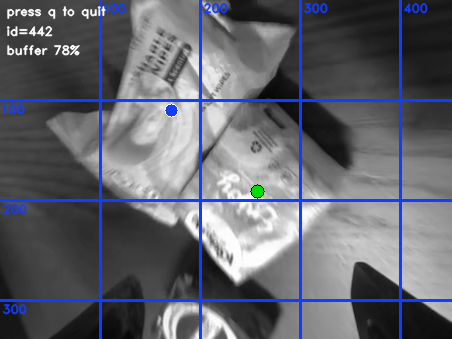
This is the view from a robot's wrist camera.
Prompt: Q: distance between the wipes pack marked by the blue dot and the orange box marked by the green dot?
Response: 5.1 cm

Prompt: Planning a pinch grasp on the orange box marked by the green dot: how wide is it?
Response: 7.0 cm

